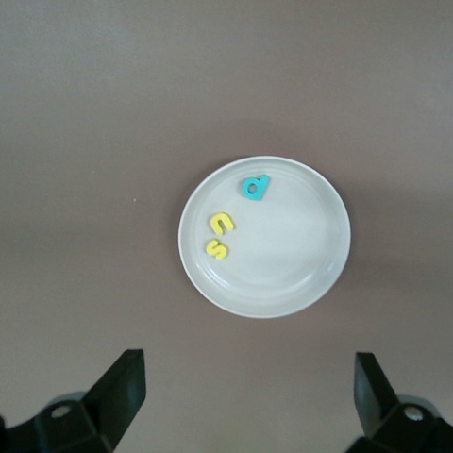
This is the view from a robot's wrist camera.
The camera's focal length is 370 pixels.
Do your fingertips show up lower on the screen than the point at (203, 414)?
No.
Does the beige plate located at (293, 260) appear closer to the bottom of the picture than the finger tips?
No.
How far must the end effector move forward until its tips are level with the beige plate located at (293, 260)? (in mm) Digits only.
290
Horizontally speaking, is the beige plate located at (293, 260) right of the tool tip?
Yes.
